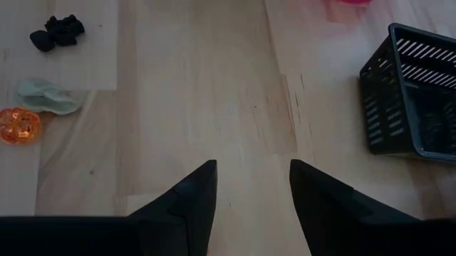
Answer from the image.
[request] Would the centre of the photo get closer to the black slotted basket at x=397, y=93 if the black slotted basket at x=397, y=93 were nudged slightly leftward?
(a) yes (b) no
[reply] (a)
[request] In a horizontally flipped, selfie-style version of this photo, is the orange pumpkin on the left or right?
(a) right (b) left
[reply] (a)
